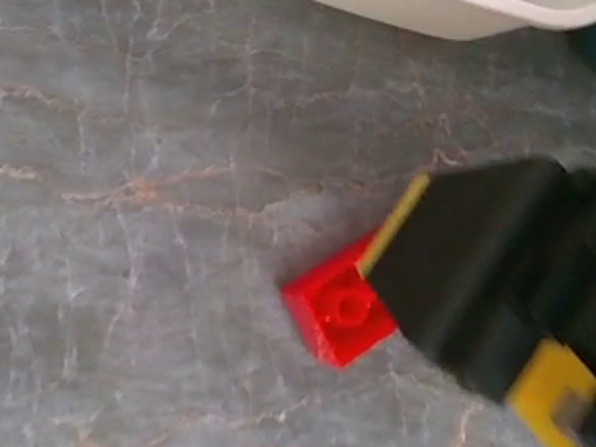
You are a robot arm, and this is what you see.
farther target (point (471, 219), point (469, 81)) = point (469, 81)
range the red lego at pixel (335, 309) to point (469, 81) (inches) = 4.8
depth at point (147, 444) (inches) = 10.4
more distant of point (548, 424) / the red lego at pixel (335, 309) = red lego at pixel (335, 309)
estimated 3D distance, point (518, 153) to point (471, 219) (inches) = 5.8
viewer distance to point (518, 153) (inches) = 13.3
